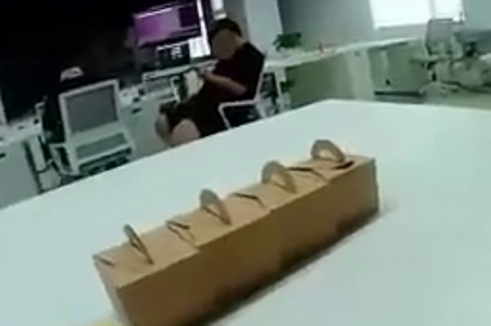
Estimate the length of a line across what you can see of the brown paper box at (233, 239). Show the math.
Real size ≈ 13.1 cm
Opposite edges: (202, 192), (263, 285)
Size in the image = √((263 − 202)² + (285 − 192)²) = 111 px
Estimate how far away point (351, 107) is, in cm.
130.0
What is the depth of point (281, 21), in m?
6.63
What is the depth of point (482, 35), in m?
4.24
